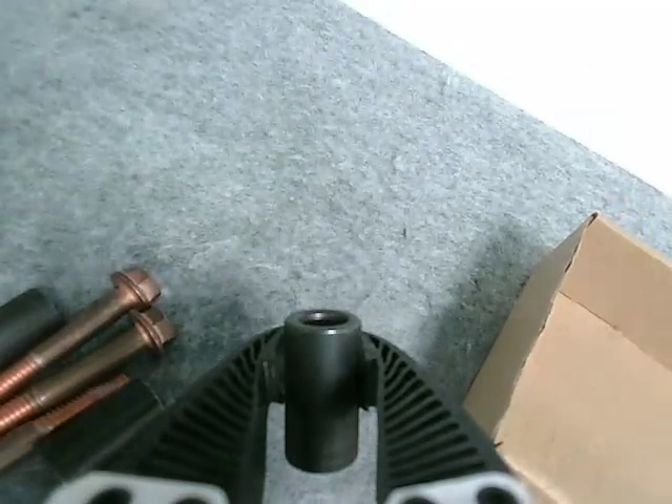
Need depth of the black sleeve seen at (322, 387) from the camera. Report lengths in cm. Format: JSON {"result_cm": 10.9}
Is the black sleeve seen at (322, 387)'s width under 0.8 cm? Format: JSON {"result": false}
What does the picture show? A gripper holds a dark hollow cylinder above a grey felt-like surface, with copper-coloured bolts and more dark cylinders on the left and an open cardboard box on the right.
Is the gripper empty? No, it's holding something.
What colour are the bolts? Coppery brown
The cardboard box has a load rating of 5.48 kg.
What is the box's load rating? 5.48 kg
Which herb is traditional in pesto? Basil
